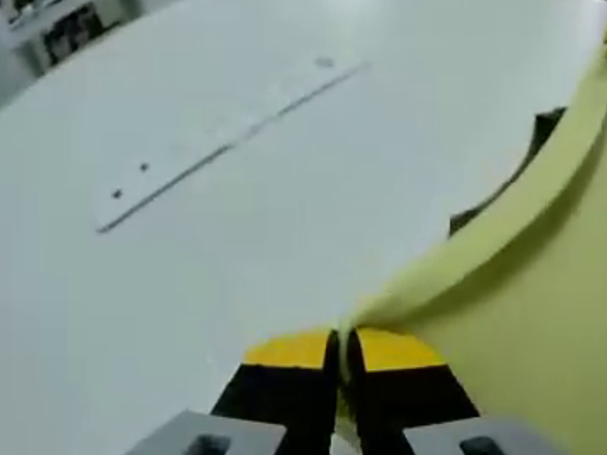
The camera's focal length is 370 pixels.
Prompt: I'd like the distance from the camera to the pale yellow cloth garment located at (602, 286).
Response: about 0.142 m

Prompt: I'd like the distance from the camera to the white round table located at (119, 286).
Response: about 0.220 m

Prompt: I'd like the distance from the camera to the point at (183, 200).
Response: about 0.257 m

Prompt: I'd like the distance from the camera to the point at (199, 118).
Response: about 0.318 m

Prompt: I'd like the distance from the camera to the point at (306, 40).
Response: about 0.375 m

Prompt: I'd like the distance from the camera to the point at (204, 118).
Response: about 0.316 m

